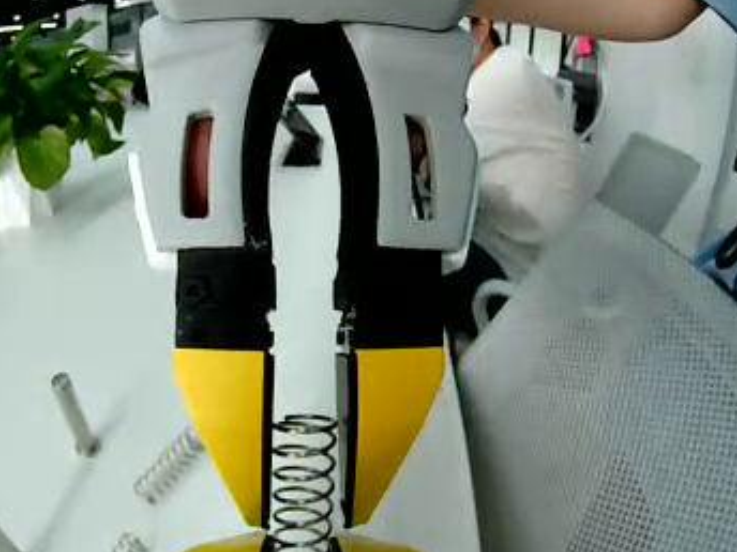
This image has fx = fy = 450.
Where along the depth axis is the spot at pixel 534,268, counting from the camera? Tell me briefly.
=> Depth: 30.9 cm.
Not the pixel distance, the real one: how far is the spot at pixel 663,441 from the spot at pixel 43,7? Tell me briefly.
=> approx 682.8 cm
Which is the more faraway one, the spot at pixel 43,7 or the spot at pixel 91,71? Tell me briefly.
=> The spot at pixel 43,7 is more distant.
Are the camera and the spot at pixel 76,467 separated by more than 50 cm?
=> No.
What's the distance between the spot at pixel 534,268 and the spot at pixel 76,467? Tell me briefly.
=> My estimate is 32.9 cm.
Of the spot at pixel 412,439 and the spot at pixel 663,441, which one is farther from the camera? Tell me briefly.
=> The spot at pixel 663,441, it's more distant.
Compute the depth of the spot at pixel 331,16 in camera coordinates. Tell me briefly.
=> 9.8 cm from the camera.
